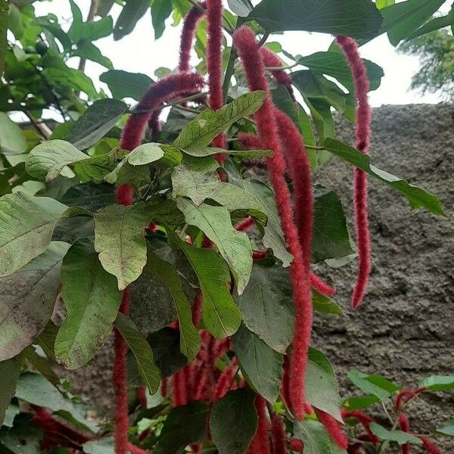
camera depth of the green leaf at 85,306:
65.4 centimetres
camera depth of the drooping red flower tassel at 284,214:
74.1 centimetres
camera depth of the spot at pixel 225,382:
96.9 centimetres
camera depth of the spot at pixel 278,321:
77.4 centimetres
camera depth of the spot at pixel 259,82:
76.1 centimetres
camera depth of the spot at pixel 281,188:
74.2 centimetres
